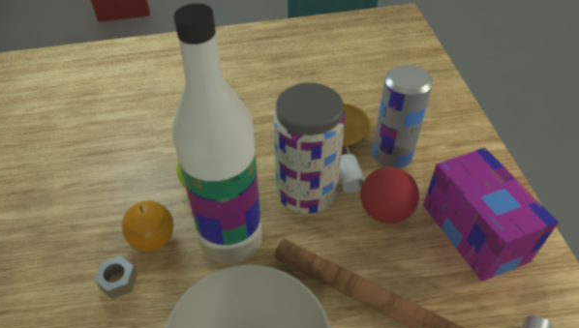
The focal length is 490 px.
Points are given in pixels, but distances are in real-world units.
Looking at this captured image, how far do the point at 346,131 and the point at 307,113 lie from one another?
7.90 inches

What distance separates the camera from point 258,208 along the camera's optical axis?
0.536 metres

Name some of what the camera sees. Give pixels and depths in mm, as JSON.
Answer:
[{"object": "bottle", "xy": [215, 145], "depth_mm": 426}, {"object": "ball", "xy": [389, 194], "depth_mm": 560}, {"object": "nut", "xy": [112, 269], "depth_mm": 550}]

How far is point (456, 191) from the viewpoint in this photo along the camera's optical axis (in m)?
0.546

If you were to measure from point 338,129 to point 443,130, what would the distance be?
0.248 meters

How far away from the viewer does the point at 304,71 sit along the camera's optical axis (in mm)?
805

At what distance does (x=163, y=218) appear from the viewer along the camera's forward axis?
553 mm

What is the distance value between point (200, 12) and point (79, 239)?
1.173 feet

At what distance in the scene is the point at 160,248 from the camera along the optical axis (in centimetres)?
56.8

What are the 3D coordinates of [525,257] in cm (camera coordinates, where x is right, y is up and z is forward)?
(25.1, -10.1, 55.2)

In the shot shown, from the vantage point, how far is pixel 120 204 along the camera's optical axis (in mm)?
625

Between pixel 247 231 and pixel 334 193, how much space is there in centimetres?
13.1

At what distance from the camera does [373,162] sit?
673 millimetres

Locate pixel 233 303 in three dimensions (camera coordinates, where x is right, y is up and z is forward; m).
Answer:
(-0.059, -0.148, 0.521)

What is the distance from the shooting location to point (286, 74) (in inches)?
31.53
